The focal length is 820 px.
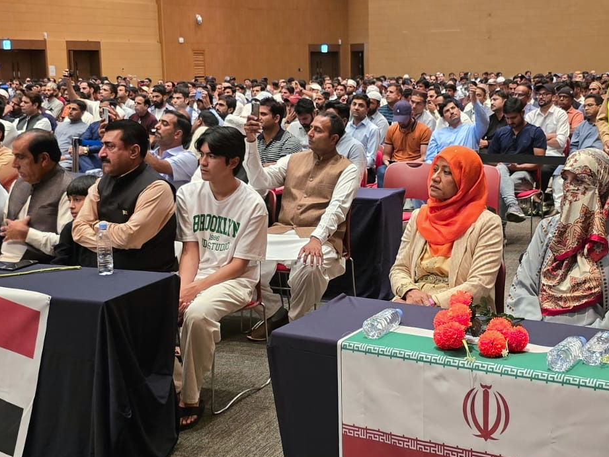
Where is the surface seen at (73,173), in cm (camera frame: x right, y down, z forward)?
(-134, -32, 480)

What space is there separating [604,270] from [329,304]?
3.59 feet

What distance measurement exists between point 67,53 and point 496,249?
21.3 m

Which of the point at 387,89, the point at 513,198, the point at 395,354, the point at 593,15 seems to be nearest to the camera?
the point at 395,354

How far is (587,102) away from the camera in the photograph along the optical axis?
8137mm

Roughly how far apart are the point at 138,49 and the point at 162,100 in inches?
522

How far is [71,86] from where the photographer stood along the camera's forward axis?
41.9 feet

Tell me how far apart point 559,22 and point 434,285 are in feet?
83.7

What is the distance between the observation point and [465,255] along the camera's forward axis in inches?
136

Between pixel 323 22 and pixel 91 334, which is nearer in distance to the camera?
pixel 91 334

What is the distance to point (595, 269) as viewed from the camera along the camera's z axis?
122 inches

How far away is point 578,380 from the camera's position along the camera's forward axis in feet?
6.83

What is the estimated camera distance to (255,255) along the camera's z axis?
3992mm

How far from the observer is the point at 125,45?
956 inches

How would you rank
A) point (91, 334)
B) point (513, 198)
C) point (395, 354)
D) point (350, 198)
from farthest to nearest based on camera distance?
point (513, 198) → point (350, 198) → point (91, 334) → point (395, 354)

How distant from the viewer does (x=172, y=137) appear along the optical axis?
6.33m

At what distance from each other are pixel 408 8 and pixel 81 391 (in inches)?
1079

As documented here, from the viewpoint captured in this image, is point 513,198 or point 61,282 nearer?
point 61,282

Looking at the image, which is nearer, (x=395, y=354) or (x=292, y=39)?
(x=395, y=354)

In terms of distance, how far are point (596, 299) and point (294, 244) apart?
2.10 meters

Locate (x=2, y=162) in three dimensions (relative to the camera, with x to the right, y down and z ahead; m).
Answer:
(-2.06, -0.45, 5.68)

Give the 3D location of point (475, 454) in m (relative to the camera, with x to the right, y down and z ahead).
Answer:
(0.48, 0.63, 2.28)

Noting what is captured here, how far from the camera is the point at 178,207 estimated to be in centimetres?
414
